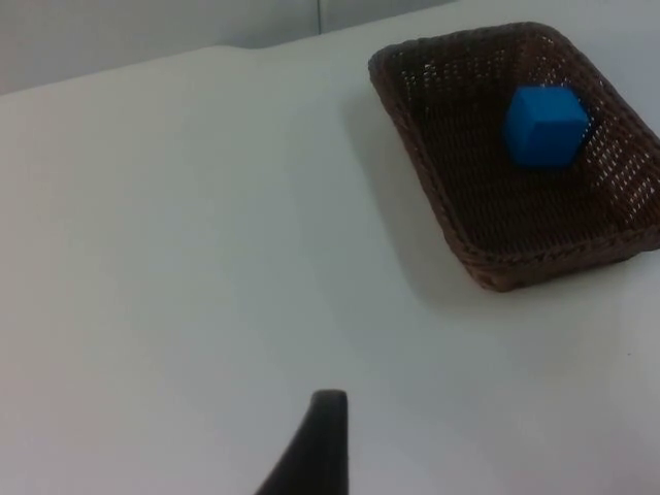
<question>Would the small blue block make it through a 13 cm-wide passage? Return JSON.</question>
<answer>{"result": true}</answer>
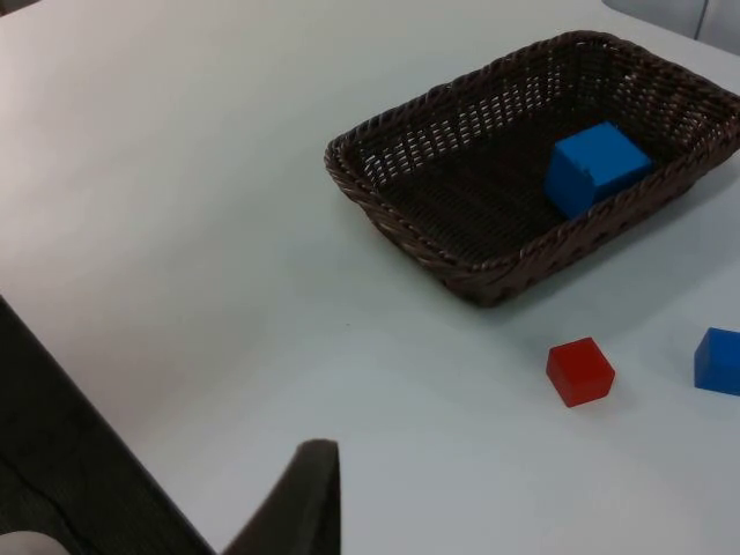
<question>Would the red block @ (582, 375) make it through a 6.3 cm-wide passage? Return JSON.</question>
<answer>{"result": true}</answer>
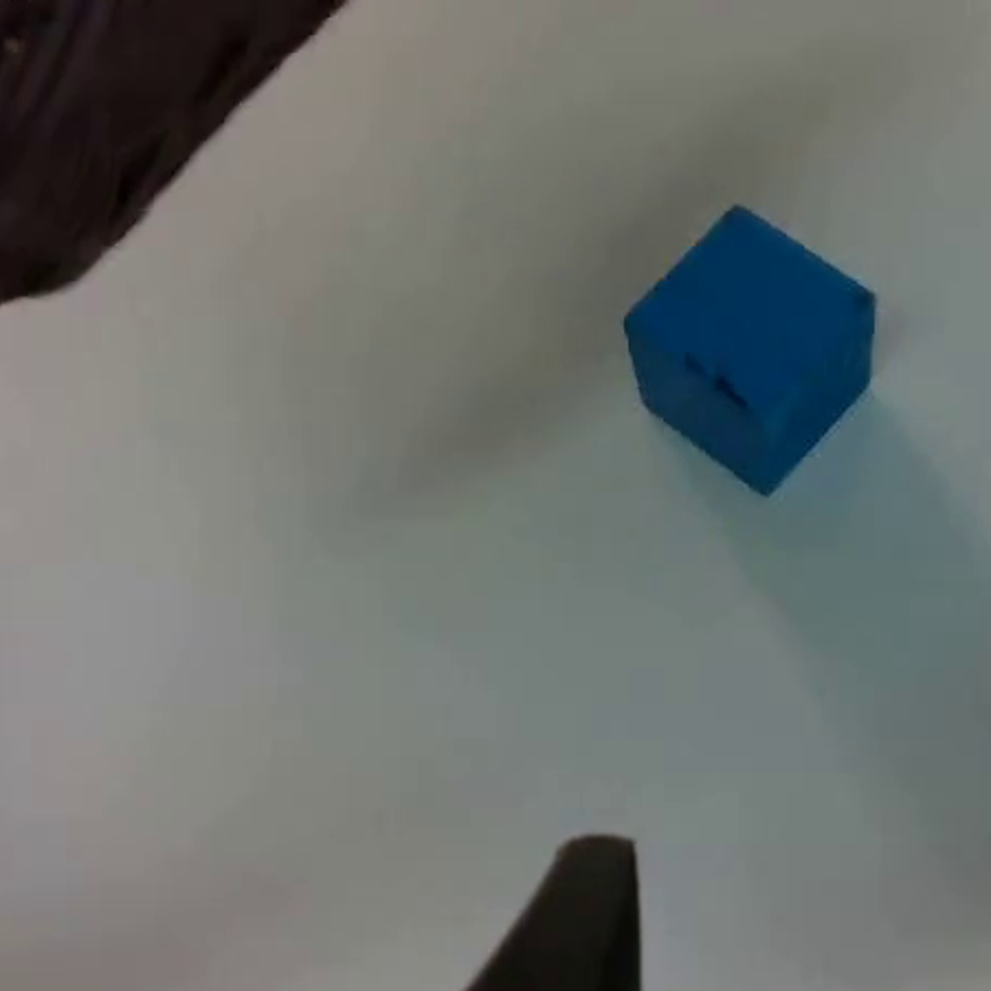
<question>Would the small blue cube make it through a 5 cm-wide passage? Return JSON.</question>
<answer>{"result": false}</answer>
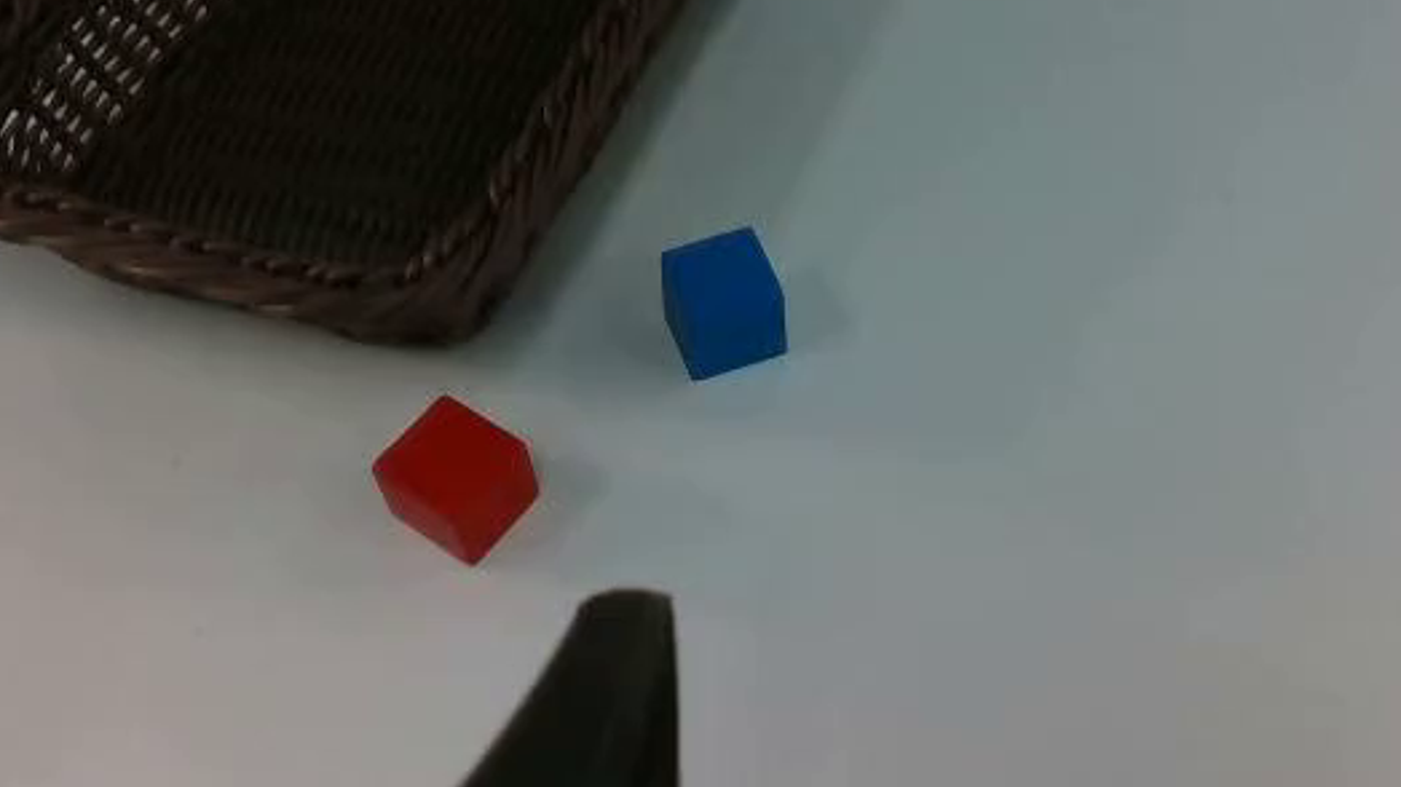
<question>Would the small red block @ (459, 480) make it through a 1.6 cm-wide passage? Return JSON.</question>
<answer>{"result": false}</answer>
